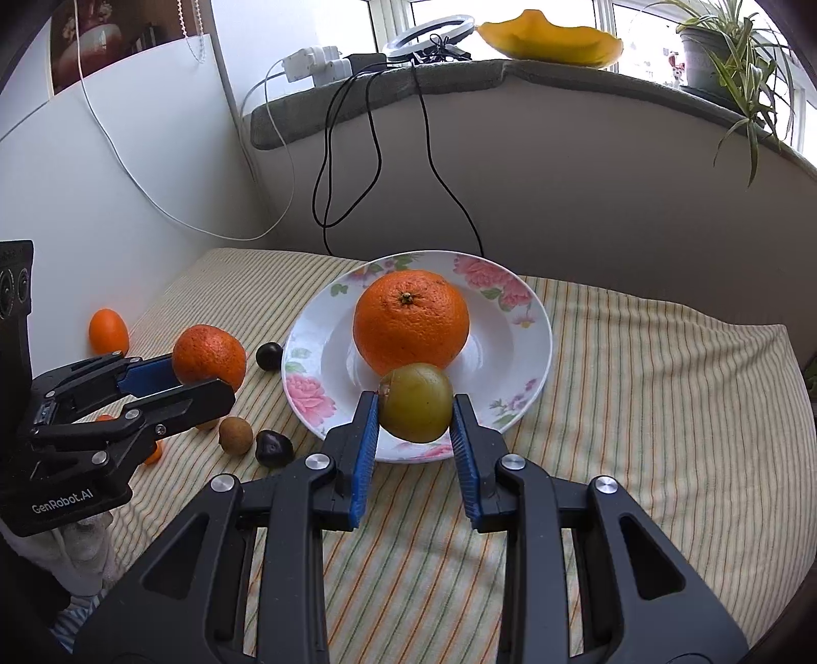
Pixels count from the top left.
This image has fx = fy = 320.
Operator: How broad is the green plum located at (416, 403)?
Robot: ~0.027m.
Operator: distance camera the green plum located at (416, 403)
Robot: ~0.107m.
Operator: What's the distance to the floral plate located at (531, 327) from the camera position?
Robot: ~0.194m.
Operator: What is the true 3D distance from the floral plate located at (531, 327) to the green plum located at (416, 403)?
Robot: ~0.118m.
